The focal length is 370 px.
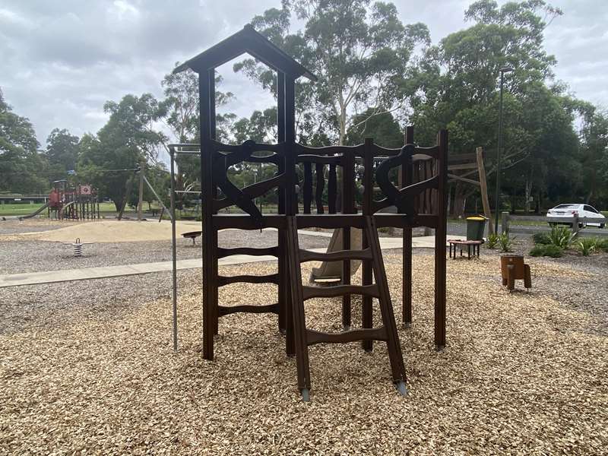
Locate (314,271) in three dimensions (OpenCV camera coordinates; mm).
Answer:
(160, 682, 5793)

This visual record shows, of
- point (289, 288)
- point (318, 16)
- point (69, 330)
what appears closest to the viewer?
point (289, 288)

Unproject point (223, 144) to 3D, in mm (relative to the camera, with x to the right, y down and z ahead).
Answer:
(-745, -773, 3449)

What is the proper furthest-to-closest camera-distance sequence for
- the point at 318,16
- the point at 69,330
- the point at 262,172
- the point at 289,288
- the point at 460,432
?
the point at 262,172 → the point at 318,16 → the point at 69,330 → the point at 289,288 → the point at 460,432

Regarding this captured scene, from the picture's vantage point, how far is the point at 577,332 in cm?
436

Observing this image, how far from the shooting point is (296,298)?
10.1ft

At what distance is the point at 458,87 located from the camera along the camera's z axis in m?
27.1

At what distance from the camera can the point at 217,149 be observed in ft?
11.3

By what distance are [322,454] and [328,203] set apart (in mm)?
2687

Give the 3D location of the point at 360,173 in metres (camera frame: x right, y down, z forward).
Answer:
(1.22, -1.17, 7.99)

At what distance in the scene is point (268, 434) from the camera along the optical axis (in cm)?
240

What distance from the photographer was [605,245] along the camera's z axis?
11.0m

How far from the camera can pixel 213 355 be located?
3.60 m

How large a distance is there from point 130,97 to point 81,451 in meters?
44.4

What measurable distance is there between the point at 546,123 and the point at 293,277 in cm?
3384

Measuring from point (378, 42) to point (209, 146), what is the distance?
25.3m

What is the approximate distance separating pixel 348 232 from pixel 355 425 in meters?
2.15

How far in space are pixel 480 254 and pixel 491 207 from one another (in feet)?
120

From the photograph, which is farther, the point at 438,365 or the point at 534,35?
the point at 534,35

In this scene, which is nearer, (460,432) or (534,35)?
(460,432)

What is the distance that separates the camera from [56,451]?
2244 mm

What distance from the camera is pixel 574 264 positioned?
30.0 feet

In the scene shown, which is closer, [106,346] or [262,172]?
[106,346]
